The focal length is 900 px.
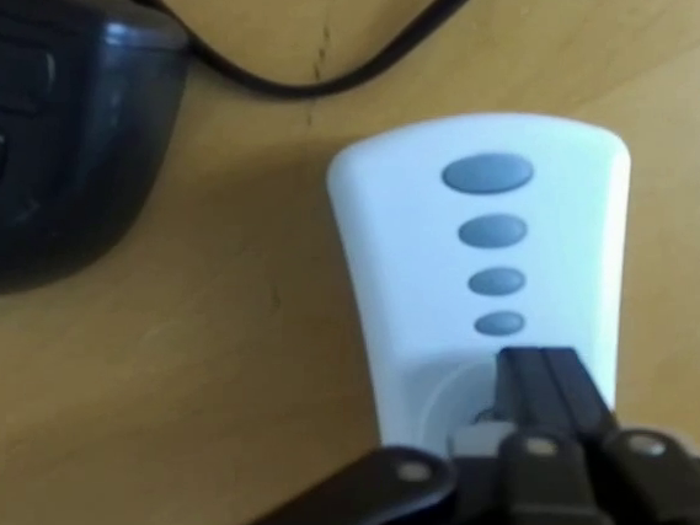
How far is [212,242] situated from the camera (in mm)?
206

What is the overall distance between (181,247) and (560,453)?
4.30 inches

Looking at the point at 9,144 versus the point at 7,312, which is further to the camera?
the point at 7,312

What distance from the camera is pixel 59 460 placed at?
0.675ft

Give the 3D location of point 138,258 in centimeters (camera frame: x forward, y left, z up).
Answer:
(20.5, 4.8, 0.1)

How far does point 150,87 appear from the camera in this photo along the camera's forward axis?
17.8cm

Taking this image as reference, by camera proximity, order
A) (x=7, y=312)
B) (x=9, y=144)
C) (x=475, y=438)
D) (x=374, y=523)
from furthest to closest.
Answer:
1. (x=7, y=312)
2. (x=9, y=144)
3. (x=475, y=438)
4. (x=374, y=523)

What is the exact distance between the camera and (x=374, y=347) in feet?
0.605

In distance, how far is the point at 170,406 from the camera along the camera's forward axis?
20.6 centimetres

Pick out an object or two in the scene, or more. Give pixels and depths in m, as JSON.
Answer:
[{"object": "white remote control", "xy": [411, 267], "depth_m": 0.180}]

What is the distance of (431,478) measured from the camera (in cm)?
11.8

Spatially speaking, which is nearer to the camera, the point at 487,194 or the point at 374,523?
the point at 374,523

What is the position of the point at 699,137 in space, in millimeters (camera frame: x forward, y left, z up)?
(210, -81, 29)

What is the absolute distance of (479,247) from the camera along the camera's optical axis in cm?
17.8

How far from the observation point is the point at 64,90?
0.542ft

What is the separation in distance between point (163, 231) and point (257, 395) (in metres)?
0.043

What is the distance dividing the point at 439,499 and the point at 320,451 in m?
0.094

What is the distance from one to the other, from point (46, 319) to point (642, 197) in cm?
13.9
